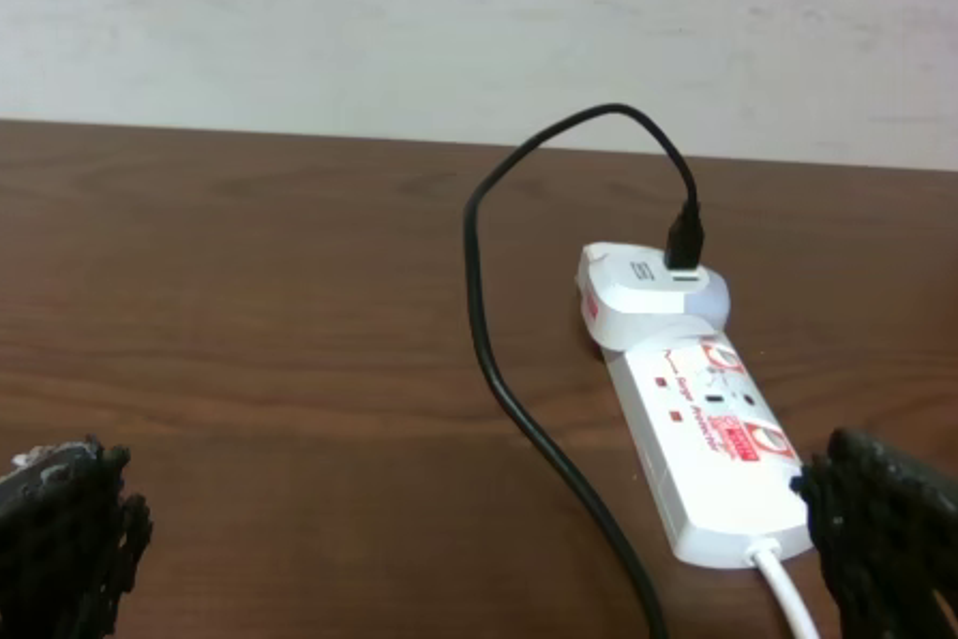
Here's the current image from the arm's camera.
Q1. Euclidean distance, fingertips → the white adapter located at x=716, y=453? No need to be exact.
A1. 234 mm from the fingertips.

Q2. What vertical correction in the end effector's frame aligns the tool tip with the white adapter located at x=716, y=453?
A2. Move the gripper 129 mm down.

